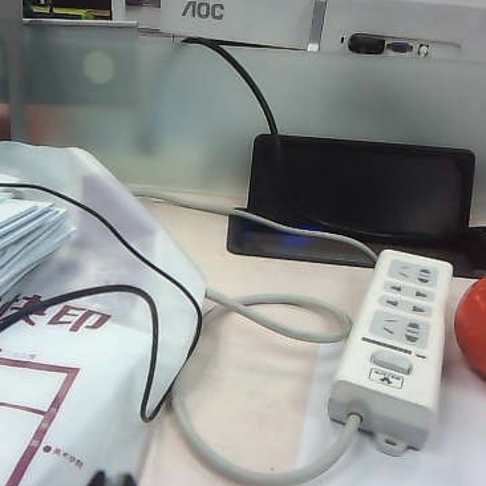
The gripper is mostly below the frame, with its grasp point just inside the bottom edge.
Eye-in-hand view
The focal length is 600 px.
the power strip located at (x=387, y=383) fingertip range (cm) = 28
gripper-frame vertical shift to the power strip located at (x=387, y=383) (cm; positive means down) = 15
